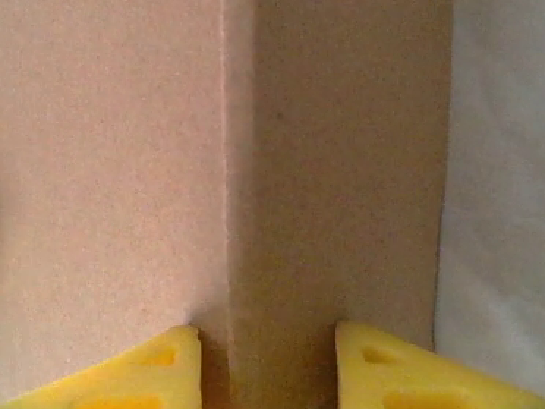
**Give the along-axis distance from the fingertip plane to the brown cardboard box at (180,31).**
Approximately 1.1 centimetres.

**For the fingers to point straight at the brown cardboard box at (180,31), how much horizontal and vertical travel is needed?**
1.2 centimetres left, 5.1 centimetres up.

